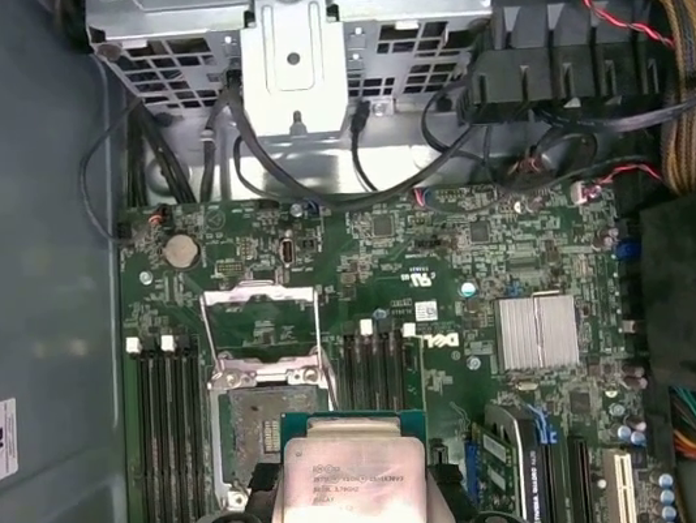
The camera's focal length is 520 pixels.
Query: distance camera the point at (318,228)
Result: 0.317 meters
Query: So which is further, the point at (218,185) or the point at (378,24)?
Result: the point at (218,185)
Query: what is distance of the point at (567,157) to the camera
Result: 0.334 meters
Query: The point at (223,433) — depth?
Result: 0.300 meters
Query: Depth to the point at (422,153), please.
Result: 0.337 meters
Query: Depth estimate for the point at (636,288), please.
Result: 0.306 meters
